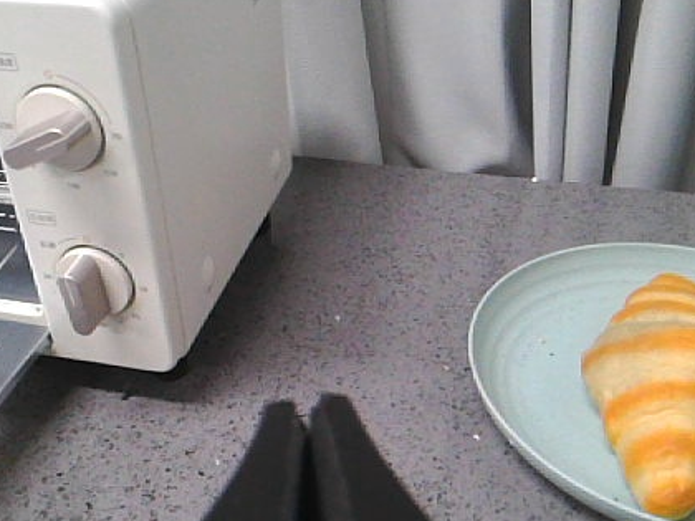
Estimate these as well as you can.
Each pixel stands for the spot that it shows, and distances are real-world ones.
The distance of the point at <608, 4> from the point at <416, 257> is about 20 cm.
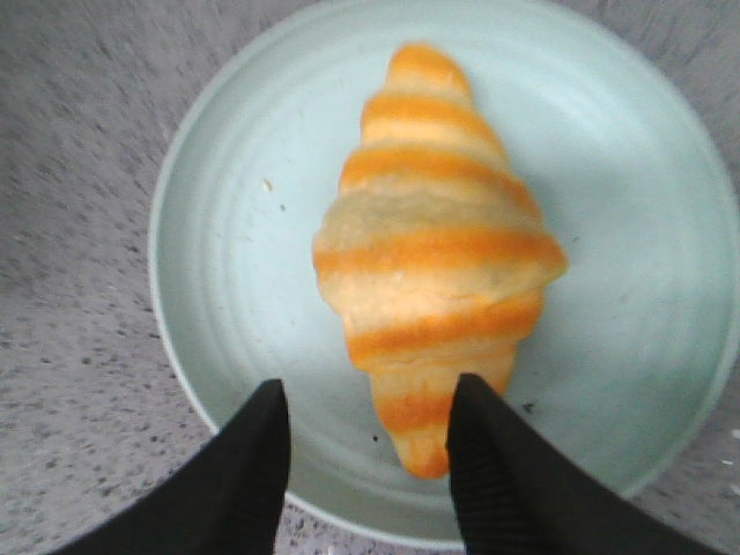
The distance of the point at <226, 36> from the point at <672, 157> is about 20 cm.
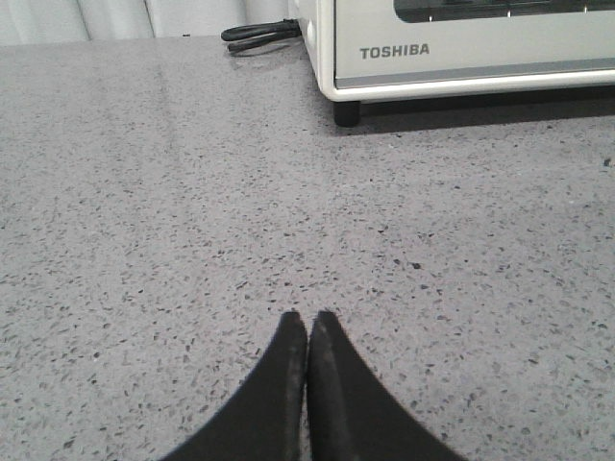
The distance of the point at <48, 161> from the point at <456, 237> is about 26 cm.
